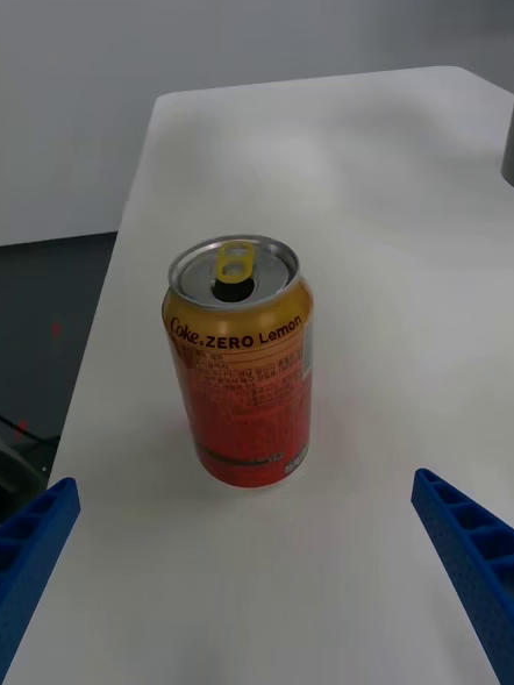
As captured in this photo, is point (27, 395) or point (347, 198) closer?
point (347, 198)

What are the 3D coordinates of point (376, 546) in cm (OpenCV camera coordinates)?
(5.8, 9.8, 21.8)

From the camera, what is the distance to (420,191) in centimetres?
52.5

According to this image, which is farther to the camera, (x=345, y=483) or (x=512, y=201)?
(x=512, y=201)

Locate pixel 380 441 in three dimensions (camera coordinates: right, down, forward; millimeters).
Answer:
(72, 57, 265)

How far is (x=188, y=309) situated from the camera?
17.7 centimetres

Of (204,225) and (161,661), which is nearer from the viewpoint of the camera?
(161,661)

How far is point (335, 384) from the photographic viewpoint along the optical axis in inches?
11.81

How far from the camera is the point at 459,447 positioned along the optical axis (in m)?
0.261

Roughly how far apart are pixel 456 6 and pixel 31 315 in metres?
1.824

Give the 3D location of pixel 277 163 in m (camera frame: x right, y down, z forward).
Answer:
(0.027, -0.235, 0.603)

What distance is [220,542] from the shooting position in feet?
0.727

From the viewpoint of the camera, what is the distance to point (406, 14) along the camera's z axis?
1.510m

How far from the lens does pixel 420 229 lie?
0.457 m

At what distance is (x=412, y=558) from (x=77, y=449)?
0.193 m

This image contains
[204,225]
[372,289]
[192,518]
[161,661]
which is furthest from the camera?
[204,225]

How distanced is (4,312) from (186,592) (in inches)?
72.68

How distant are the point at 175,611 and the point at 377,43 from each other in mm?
1826

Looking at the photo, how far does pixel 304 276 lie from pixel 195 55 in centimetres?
151.7

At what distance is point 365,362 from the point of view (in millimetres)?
315

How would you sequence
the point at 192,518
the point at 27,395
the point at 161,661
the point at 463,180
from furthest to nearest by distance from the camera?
the point at 27,395 → the point at 463,180 → the point at 192,518 → the point at 161,661

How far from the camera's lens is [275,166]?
0.596m

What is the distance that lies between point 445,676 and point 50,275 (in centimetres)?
207.2
